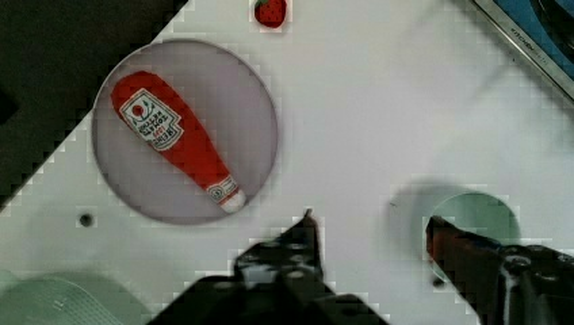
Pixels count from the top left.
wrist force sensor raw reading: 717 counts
Prompt: Please tell me the depth of point x=534, y=310 as seen from the camera. Measure in cm. Round it. Return JSON.
Response: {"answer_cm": 10}

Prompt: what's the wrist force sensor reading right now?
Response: 717 counts

Prompt: Taking 98 centimetres as the threshold, is the green cup near x=477, y=214 beyond it from the camera? Return JSON.
Response: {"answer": false}

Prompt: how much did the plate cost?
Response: can't tell from a photo

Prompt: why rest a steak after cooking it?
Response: so it keeps more of its juices

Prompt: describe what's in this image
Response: A top-down view of a white surface with a red bottle on a round plate, a small red item near the top, pale green round containers near the lower corners, and dark gripper parts at the bottom.

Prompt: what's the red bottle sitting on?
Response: The red bottle is lying on a round greyish-purple plate.

